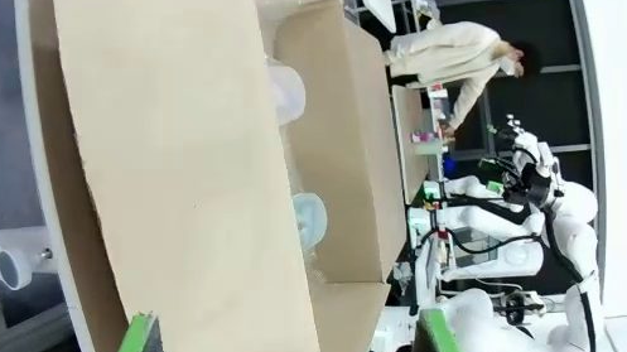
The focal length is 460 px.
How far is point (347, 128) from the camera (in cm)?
53.0
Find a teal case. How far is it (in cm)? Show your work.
Position in the image: (310, 222)
Endpoints: (307, 193), (316, 246)
Size in pixels = √((316 - 307)² + (246 - 193)²) = 54 px
True size ≈ 6.0 cm
Distance from the camera = focal length · true size / size in pixels = 460 · 6.0 / 54 = 51.1 cm
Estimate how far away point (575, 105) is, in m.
4.174
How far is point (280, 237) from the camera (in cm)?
29.3
